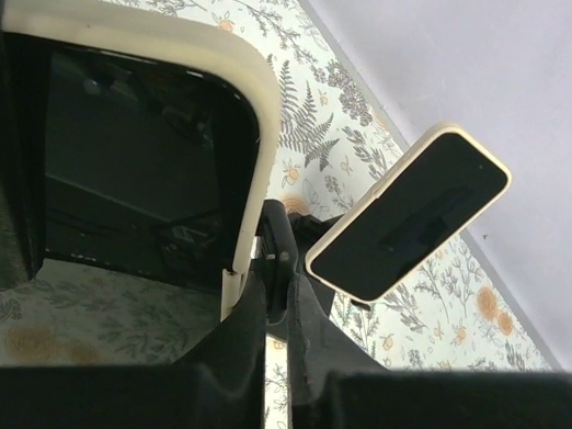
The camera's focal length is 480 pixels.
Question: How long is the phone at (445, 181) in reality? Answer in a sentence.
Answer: It measures roughly 0.148 metres.

